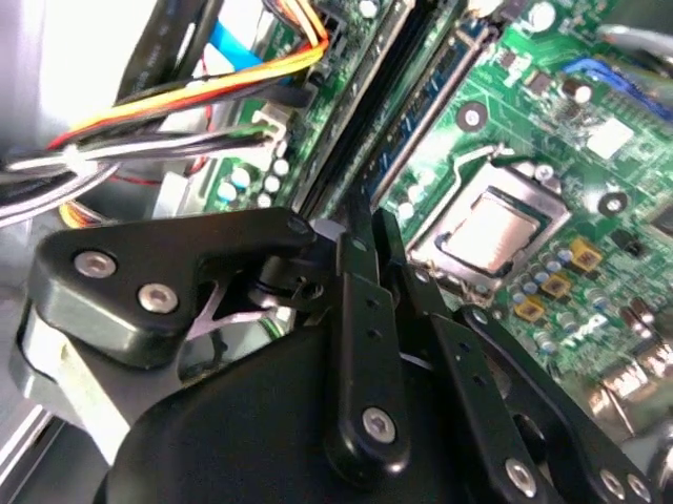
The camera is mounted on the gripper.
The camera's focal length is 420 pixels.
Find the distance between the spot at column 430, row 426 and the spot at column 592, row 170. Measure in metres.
Around 0.142 m.

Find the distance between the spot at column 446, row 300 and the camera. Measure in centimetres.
21.2 cm from the camera.

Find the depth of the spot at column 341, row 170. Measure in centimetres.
Roughly 17.6 cm from the viewpoint.

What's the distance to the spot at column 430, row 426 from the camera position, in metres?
Estimated at 0.080 m.

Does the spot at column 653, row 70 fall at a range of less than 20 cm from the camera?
Yes.

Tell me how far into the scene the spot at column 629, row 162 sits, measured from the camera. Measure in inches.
Roughly 6.6 in from the viewpoint.

